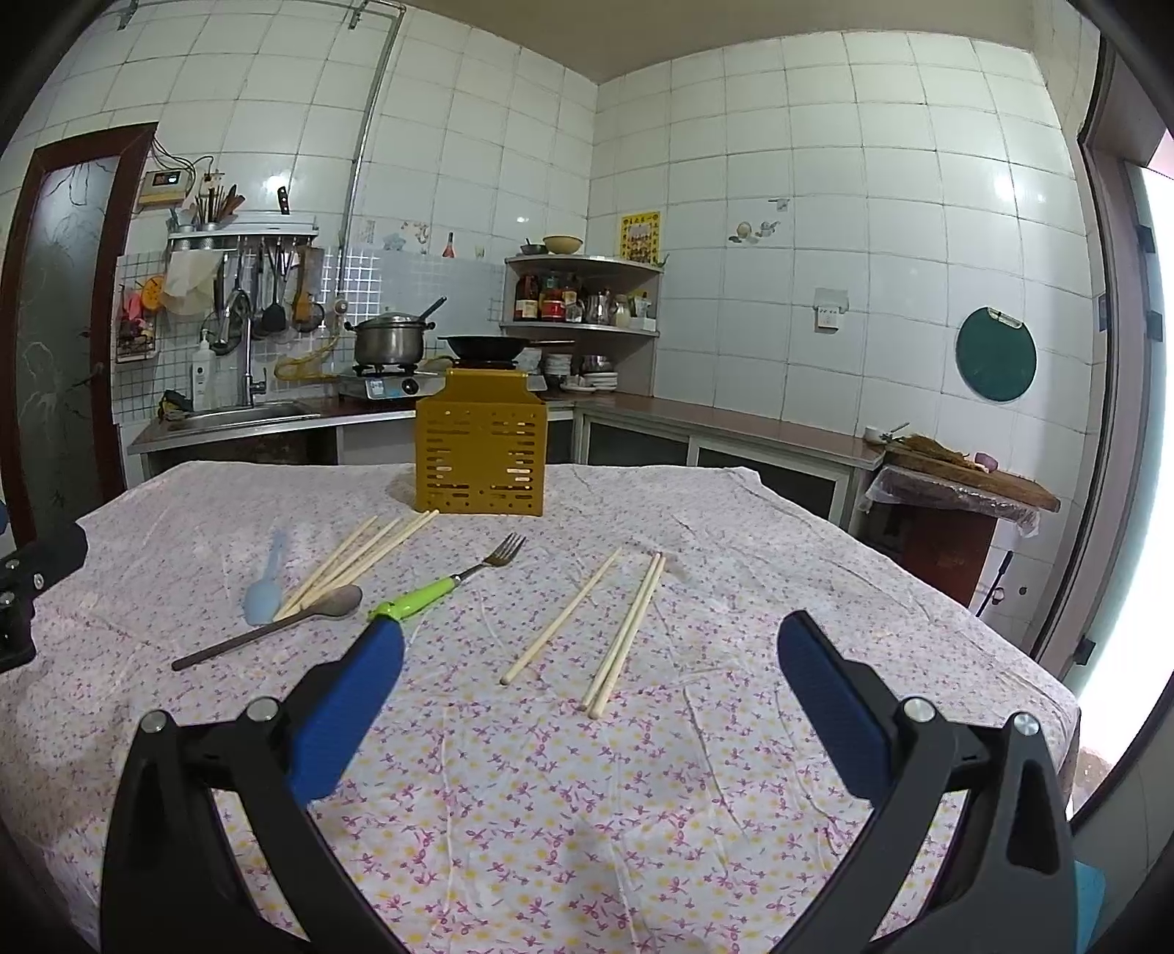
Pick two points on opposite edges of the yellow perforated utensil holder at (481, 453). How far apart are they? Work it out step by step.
Real size ≈ 15.3 cm
Edges: (414, 439), (546, 443)
Size in pixels = √((546 - 414)² + (443 - 439)²) = 132 px
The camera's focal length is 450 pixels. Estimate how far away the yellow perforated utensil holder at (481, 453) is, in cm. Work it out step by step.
Distance from the camera = focal length · real size / size in pixels = 450 · 15.3 / 132 = 52.2 cm
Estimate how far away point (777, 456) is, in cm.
120.3
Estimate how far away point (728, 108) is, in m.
1.54
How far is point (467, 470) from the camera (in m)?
0.50
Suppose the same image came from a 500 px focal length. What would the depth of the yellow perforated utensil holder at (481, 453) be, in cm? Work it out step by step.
Distance from the camera = focal length · real size / size in pixels = 500 · 15.3 / 132 = 58.0 cm
